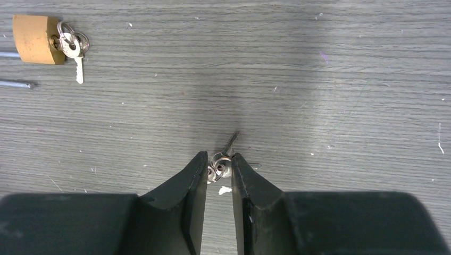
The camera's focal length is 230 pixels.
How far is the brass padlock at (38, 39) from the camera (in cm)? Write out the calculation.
Physical span ≈ 2.9 cm
Edge pixels: (38, 16), (38, 62)
Span in pixels = 62 - 16 = 46 px
Distance from the camera = focal length · physical span / span in pixels = 230 · 2.9 / 46 = 14.5 cm
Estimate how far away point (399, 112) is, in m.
0.141
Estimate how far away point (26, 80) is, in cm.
16.9
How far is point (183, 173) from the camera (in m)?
0.104
